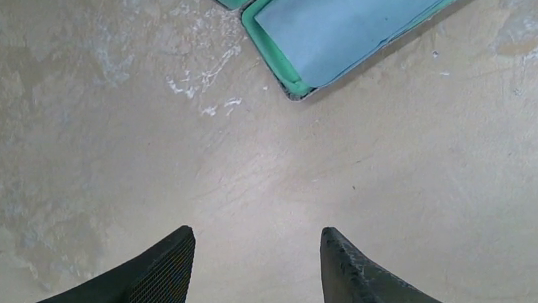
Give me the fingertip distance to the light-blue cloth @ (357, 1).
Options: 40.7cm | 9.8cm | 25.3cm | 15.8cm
15.8cm
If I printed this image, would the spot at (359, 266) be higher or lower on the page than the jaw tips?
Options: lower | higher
lower
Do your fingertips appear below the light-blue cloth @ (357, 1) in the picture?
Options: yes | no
yes
